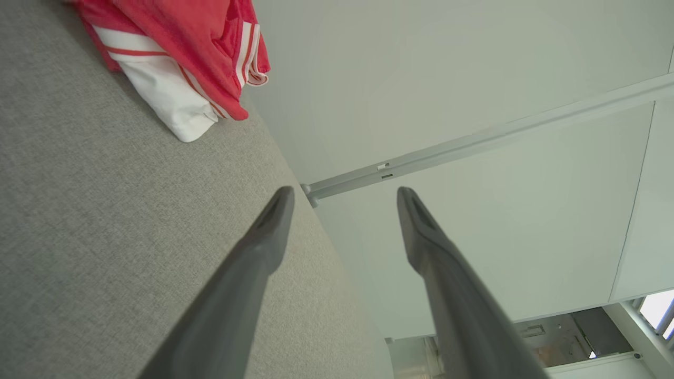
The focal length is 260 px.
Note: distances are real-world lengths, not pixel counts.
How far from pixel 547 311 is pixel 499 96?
3.150 ft

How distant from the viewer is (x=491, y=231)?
817 mm

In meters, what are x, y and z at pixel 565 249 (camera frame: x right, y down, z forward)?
(0.765, 0.228, 0.827)

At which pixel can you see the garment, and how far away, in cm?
(179, 47), 16.9 cm

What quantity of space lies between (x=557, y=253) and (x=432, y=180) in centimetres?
54.1

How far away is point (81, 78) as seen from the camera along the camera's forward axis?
0.479ft

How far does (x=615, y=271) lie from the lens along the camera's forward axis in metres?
0.868

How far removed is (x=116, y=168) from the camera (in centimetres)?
15.1

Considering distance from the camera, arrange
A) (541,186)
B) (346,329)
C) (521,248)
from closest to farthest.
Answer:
(346,329)
(541,186)
(521,248)

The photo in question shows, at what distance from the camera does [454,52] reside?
562mm

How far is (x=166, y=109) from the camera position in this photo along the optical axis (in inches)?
7.30

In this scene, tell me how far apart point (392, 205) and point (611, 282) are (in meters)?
0.908

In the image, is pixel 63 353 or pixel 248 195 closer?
pixel 63 353

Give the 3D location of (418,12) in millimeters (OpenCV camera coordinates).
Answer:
(169, -348, 521)

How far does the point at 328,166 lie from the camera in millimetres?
732

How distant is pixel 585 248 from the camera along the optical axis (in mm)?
820

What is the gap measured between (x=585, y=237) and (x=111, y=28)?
3.869 feet

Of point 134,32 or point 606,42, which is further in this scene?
point 606,42
